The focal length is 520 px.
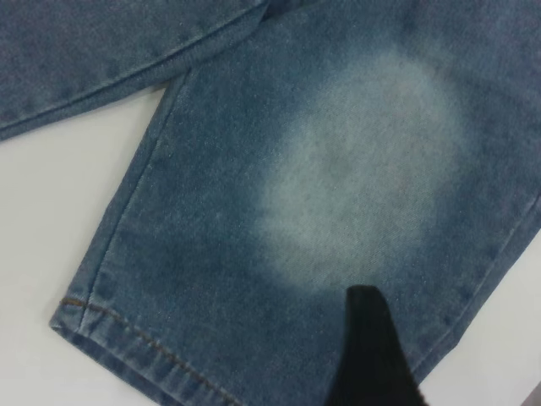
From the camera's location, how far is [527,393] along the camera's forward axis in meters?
0.35

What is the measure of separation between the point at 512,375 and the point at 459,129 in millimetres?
168

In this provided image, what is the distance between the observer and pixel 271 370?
1.048 ft

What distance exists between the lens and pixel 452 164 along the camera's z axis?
0.33 metres

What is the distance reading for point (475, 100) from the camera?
13.18 inches

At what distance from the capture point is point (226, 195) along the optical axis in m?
0.31

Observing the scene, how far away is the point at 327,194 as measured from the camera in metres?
0.32

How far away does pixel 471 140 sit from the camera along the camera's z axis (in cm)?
33.4

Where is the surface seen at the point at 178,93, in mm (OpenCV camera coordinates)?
(-59, -70, 313)

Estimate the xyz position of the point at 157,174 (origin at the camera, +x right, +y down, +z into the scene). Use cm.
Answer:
(-7.1, -2.0, 30.9)

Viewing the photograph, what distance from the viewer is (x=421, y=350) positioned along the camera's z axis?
33.0 cm

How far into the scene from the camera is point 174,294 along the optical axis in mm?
309

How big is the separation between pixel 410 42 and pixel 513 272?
167 mm

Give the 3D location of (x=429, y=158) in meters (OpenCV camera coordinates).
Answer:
(0.098, -0.032, 0.331)

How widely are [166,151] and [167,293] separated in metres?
0.09

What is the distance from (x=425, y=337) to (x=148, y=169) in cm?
20.2

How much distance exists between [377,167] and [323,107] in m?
0.05

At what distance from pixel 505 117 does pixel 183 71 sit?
0.21 metres
